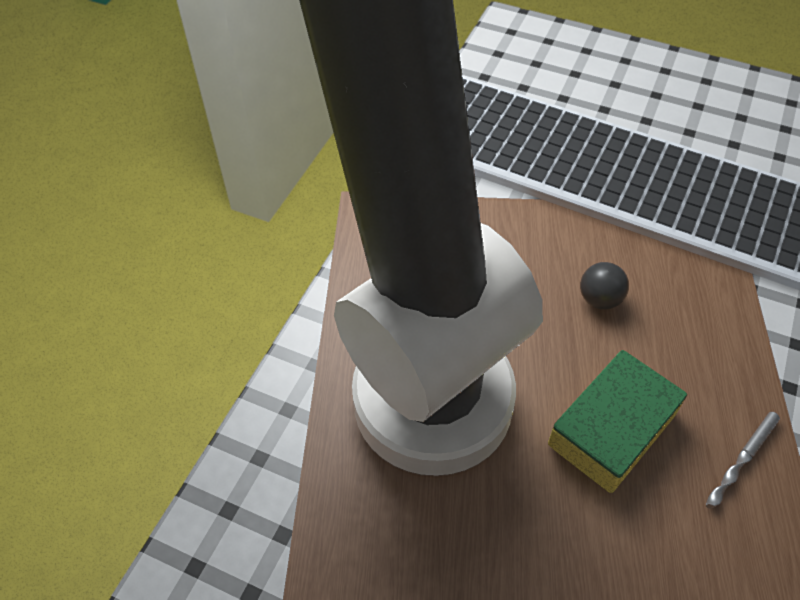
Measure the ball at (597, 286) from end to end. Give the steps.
Real size: about 4.1 cm
Edges: (580, 286), (628, 286)
Size in the image = 628 - 580 = 48 px
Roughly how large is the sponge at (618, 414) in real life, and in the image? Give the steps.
Real size: about 10.1 cm
Edges: (576, 466), (654, 371)
Size in the image = sqrt((654 - 576)^2 + (466 - 371)^2) = 123 px
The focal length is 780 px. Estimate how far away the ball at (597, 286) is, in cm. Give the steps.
Depth = focal length * real size / size in the image = 780 * 4.1 / 48 = 66.6 cm
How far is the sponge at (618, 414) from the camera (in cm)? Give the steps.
Depth = focal length * real size / size in the image = 780 * 10.1 / 123 = 64.0 cm
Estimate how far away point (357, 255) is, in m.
0.750
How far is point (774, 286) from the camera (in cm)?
72.6
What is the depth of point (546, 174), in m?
0.793
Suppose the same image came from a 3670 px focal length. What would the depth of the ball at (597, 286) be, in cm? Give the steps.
Depth = focal length * real size / size in the image = 3670 * 4.1 / 48 = 313.5 cm
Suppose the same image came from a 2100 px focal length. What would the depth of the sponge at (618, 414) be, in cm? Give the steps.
Depth = focal length * real size / size in the image = 2100 * 10.1 / 123 = 172.4 cm
